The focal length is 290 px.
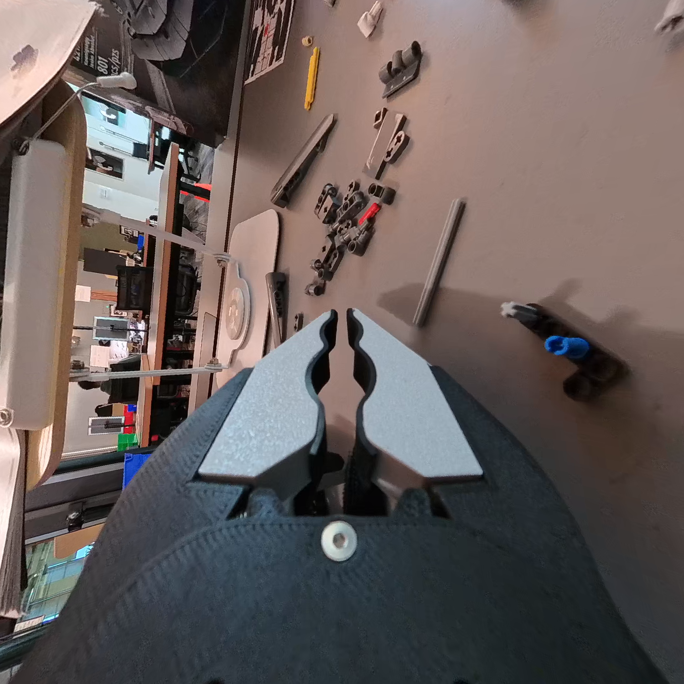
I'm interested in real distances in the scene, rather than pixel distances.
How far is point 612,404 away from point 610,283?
35 millimetres

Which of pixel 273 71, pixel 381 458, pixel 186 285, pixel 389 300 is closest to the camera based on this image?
pixel 381 458

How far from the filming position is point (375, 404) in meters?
0.081

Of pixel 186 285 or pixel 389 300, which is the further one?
pixel 186 285

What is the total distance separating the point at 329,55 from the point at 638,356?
0.922ft

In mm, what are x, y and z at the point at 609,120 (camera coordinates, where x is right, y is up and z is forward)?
(80, 66, 86)

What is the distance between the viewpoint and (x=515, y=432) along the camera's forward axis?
0.101 meters

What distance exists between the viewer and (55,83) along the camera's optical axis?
0.208 metres

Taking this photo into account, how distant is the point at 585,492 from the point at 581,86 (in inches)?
4.99

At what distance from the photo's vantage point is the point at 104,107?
4827mm

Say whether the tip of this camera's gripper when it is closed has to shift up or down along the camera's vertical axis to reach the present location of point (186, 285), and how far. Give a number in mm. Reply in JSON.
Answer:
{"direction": "up", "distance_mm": 571}

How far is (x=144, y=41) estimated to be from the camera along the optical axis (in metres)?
0.387

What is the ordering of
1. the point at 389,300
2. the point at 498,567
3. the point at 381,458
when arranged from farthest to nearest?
1. the point at 389,300
2. the point at 381,458
3. the point at 498,567

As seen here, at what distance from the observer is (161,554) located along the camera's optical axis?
0.157 ft

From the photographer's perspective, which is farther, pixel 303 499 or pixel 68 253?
pixel 68 253

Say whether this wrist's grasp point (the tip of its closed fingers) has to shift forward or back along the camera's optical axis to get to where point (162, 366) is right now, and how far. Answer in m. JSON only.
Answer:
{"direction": "forward", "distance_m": 1.385}

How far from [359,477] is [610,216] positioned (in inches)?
6.01

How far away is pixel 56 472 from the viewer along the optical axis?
21.29 inches

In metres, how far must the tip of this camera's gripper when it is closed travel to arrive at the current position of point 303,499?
0.116

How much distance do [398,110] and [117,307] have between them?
3.394m

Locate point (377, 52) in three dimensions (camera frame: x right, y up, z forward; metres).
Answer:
(0.022, 0.176, 0.174)

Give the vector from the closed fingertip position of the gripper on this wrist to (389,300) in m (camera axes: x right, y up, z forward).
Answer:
(0.026, 0.007, 0.003)

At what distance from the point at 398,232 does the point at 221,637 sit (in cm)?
15.7

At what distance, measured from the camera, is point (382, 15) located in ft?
0.569

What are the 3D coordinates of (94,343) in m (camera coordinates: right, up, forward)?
(-4.181, -0.027, 4.849)

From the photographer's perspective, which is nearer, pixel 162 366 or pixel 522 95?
pixel 522 95

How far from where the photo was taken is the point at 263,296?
0.964 feet
